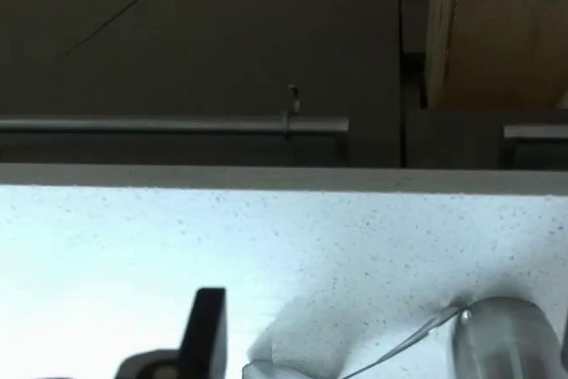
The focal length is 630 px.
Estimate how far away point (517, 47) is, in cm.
67.2
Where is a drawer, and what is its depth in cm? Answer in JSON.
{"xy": [231, 34], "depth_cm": 82.9}
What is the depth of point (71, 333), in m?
0.572
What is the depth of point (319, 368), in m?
0.554
